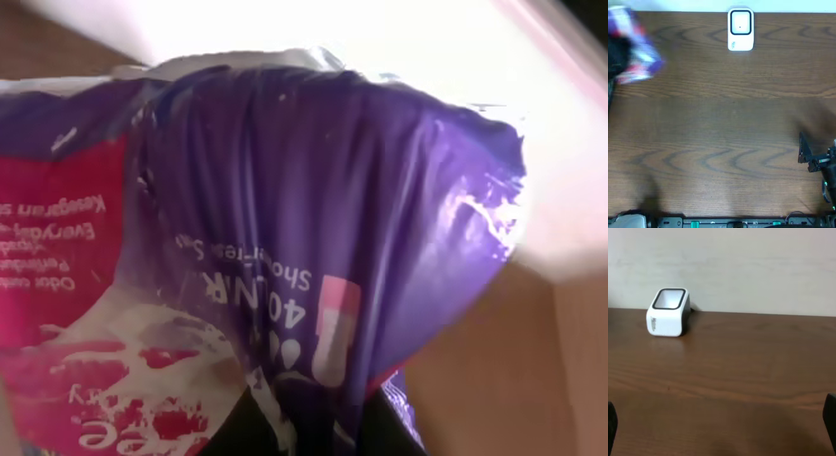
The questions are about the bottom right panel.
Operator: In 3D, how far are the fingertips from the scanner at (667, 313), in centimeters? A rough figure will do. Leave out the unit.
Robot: 41
